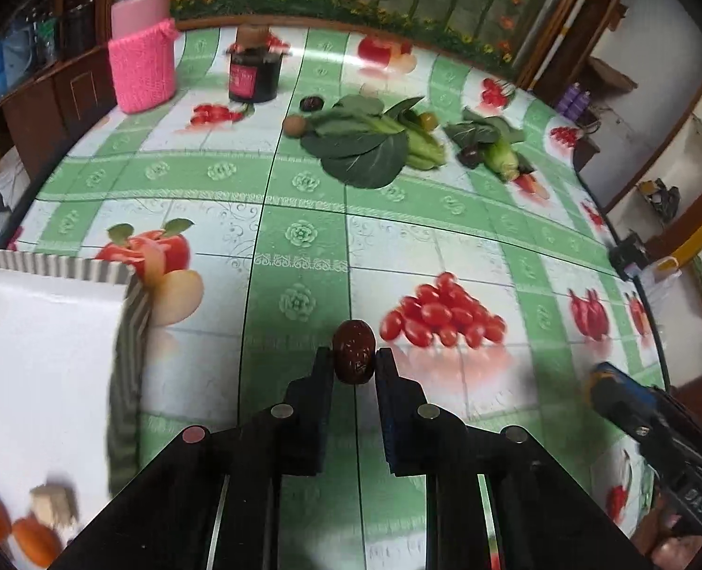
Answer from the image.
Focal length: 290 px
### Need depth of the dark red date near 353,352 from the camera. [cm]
It's 11.9 centimetres away.

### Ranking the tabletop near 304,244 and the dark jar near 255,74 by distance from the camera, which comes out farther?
The more distant is the dark jar.

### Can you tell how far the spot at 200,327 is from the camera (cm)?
I'd estimate 13.8 centimetres.

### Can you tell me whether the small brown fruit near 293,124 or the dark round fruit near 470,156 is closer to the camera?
It's the small brown fruit.

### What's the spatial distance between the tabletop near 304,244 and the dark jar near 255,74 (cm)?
Looks like 21.0 centimetres.

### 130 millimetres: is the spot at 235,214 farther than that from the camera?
yes

